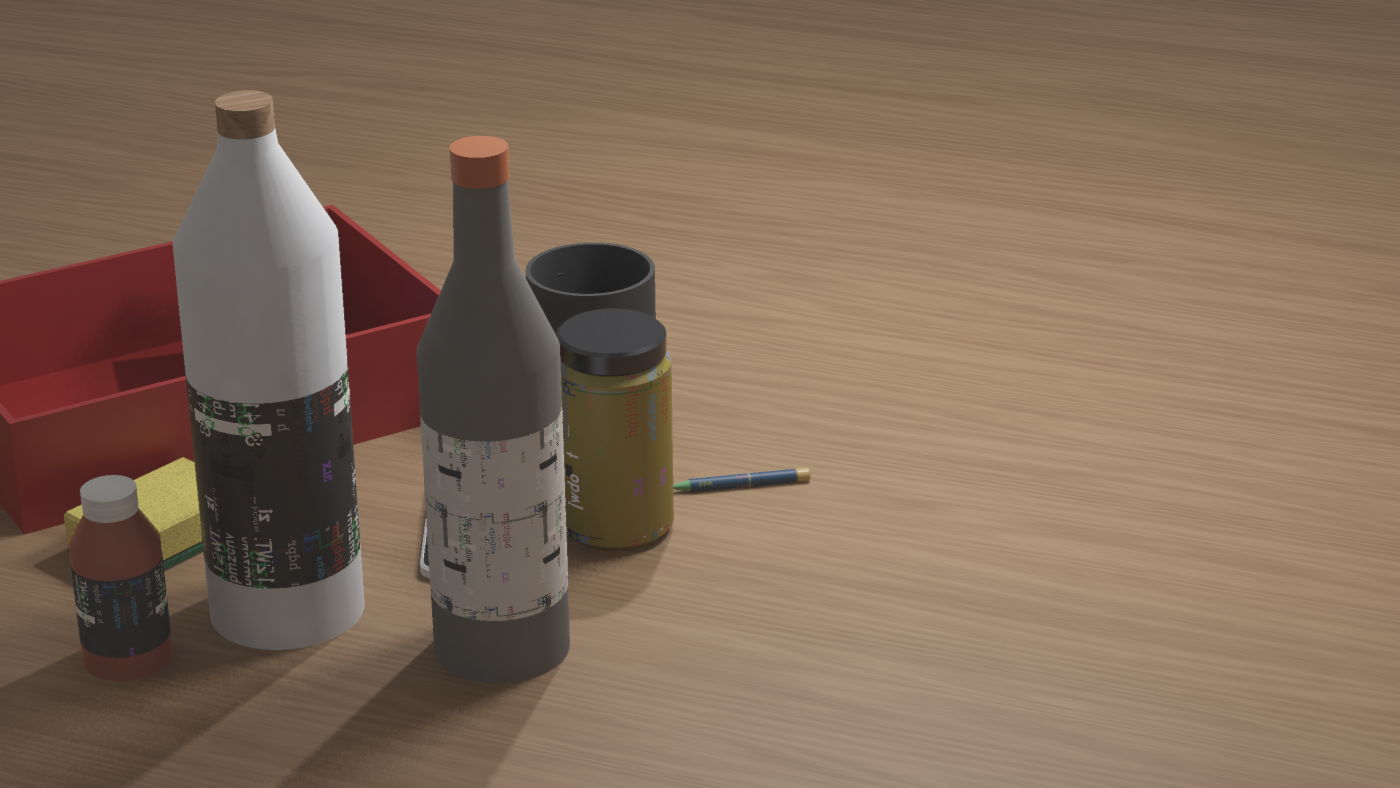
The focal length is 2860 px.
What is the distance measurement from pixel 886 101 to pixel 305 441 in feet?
3.018

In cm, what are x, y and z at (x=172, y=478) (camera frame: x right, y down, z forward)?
(-31.8, 5.1, 172.0)

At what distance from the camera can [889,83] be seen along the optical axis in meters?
2.386

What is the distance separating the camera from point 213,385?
5.028ft

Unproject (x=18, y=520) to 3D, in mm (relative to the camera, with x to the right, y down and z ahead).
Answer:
(-411, 76, 1723)

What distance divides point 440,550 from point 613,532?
16.4 cm

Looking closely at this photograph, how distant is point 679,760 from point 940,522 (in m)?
0.295

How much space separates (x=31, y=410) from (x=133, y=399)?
16.5cm

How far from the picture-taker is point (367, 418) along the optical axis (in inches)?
71.51

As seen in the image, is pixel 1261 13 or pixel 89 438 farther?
pixel 1261 13

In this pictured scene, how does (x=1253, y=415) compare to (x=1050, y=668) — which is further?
(x=1253, y=415)

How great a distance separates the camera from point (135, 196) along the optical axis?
85.96 inches

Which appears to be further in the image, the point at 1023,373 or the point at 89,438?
the point at 1023,373

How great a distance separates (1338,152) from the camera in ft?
7.356

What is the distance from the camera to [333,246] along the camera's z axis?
1526mm

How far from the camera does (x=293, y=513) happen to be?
156.3 centimetres

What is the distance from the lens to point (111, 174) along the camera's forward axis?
87.52 inches
